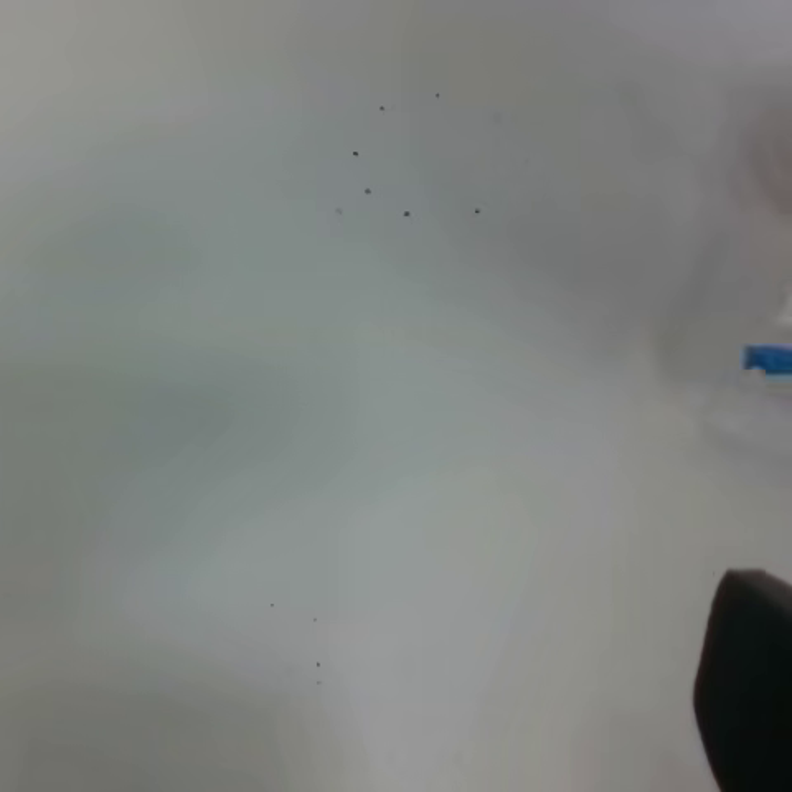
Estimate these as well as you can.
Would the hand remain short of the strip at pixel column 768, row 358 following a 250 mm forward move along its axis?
yes

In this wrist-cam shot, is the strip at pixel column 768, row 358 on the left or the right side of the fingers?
right

